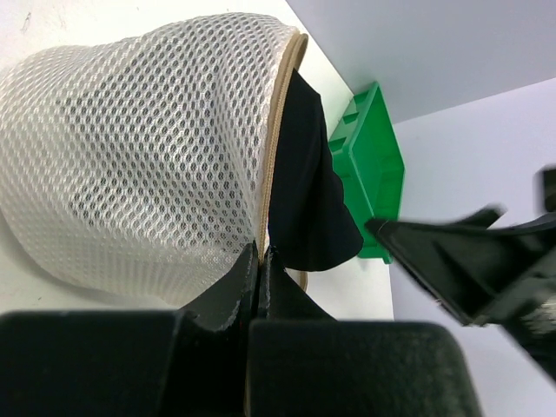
Measured from the camera, point (539,130) is 758 millimetres away.
Measured point to point, point (422,81) and point (152,160) are 793 millimetres apart.
The z-distance from the camera to point (489,64) is 727 millimetres.
Of point (422,81) and point (63,95), the one sitting further away is point (422,81).
